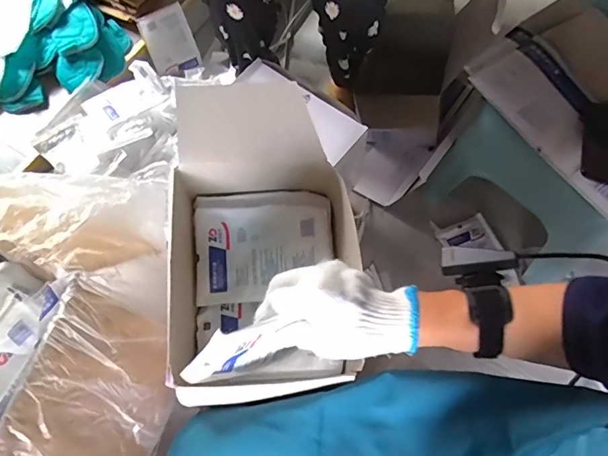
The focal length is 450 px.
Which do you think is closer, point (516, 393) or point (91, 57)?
point (516, 393)

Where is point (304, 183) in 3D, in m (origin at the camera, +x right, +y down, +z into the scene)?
(0.000, -0.060, 0.616)

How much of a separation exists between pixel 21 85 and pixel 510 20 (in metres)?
1.372

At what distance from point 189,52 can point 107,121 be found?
34.4cm

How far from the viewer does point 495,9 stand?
2.860 feet

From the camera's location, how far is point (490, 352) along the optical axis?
41.9 cm

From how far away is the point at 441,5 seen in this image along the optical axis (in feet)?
3.869

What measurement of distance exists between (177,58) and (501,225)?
94.9 centimetres

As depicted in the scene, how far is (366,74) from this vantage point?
1.155 metres

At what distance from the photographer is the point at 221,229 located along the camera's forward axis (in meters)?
0.616

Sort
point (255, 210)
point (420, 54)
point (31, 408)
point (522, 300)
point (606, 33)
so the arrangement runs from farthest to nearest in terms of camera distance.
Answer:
point (420, 54)
point (606, 33)
point (255, 210)
point (31, 408)
point (522, 300)

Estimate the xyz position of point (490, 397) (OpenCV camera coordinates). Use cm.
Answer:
(18.2, 16.6, 44.4)

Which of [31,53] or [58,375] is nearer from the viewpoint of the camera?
[58,375]

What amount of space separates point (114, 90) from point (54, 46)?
181mm

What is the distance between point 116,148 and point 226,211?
0.554m

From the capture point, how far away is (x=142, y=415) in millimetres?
540

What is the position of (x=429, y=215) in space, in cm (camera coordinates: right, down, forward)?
(31.1, -3.1, 112.7)

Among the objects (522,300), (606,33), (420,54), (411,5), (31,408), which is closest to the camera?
(522,300)

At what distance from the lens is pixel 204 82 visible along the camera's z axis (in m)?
1.191

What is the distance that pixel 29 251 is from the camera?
1.625 feet

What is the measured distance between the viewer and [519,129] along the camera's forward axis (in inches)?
32.82

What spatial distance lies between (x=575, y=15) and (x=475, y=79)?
0.228 m
